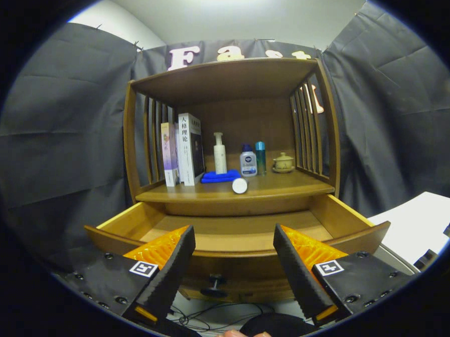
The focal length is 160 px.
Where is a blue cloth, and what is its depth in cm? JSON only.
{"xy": [220, 177], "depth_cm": 55.2}
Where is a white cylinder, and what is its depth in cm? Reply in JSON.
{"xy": [240, 185], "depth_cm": 40.1}
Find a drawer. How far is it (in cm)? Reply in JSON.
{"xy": [233, 229], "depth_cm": 41.0}
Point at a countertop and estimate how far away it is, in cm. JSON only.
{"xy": [282, 185], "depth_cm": 43.7}
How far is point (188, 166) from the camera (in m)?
0.51
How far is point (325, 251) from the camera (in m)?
0.09
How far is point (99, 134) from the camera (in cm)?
71.2
